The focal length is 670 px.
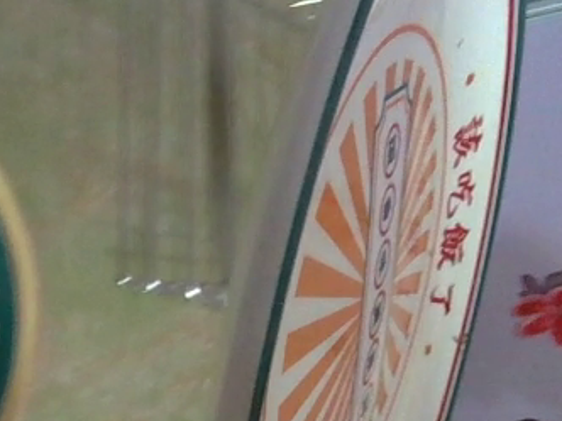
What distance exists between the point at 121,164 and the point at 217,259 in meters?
0.10

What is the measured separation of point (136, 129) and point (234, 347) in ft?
1.13

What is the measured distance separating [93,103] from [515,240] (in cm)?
57.8

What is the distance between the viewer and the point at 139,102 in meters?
0.40

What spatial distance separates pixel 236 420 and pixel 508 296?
0.78m

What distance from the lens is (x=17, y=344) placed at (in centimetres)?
28.2

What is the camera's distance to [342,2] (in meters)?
0.07

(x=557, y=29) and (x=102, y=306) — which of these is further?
(x=557, y=29)

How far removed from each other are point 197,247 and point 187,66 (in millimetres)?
119

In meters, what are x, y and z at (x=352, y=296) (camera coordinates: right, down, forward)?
(0.015, 0.019, 0.145)

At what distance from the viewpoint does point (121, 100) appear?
1.259ft

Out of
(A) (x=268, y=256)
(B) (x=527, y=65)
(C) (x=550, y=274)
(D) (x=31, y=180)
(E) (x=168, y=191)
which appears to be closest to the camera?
(A) (x=268, y=256)

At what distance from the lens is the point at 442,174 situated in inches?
7.32

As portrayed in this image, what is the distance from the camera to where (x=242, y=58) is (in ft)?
1.62

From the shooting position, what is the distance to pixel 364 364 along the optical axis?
0.16 meters

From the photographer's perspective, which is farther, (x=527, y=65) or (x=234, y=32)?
(x=527, y=65)

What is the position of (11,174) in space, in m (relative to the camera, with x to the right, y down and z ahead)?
(-0.133, -0.018, 0.316)

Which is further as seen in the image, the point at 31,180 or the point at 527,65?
the point at 527,65

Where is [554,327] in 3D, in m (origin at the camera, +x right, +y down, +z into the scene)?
(0.296, 0.128, 0.758)

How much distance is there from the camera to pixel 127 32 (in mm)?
393

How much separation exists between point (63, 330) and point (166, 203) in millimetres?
110

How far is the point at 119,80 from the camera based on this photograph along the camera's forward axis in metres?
0.39

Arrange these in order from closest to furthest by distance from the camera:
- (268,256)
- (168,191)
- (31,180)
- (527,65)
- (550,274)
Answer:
(268,256) < (31,180) < (168,191) < (550,274) < (527,65)
